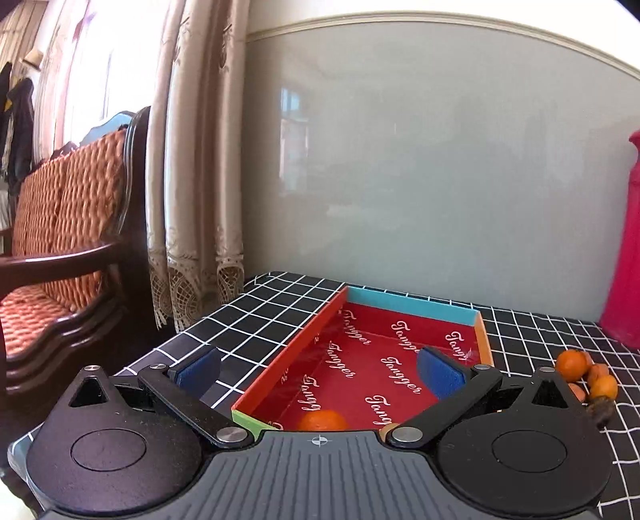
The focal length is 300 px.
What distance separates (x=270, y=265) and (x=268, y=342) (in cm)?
33.9

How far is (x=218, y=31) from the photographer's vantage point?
0.448 meters

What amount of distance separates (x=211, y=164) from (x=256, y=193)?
12.3cm

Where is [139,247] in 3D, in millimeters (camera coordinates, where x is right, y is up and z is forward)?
(-415, 64, 593)

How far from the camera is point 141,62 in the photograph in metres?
0.773

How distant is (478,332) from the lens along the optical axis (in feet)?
0.952

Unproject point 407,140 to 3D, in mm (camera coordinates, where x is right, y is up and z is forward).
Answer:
(159, 246, 488)

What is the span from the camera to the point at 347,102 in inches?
19.92

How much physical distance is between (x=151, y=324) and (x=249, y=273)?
0.959 feet

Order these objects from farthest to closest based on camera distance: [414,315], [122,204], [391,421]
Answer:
[122,204] > [414,315] > [391,421]

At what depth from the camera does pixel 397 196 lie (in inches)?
20.62

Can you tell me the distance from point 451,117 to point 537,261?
1.007ft

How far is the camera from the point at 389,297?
0.356 metres

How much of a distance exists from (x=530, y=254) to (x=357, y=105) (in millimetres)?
429

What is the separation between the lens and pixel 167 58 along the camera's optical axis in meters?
0.432

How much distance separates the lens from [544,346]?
0.337 metres

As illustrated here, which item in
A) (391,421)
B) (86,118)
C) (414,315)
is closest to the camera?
(391,421)

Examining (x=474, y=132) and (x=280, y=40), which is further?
(x=280, y=40)

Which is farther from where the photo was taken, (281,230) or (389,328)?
(281,230)

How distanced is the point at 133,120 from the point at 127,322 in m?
0.499

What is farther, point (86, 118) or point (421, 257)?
point (86, 118)

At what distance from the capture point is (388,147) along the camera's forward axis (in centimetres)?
50.5

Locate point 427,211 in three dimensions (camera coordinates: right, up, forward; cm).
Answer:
(19.7, 11.8, 51.0)
